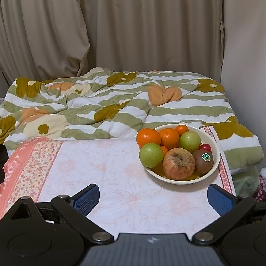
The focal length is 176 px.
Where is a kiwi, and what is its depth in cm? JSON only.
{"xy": [203, 161], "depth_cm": 38.4}
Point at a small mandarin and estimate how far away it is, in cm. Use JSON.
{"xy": [182, 129], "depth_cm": 46.7}
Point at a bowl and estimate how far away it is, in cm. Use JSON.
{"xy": [216, 162], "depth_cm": 39.3}
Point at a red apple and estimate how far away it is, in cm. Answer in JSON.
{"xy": [179, 163], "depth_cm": 35.5}
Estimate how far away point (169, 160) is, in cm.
36.3
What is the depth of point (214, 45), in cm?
121.6
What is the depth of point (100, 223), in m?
0.33
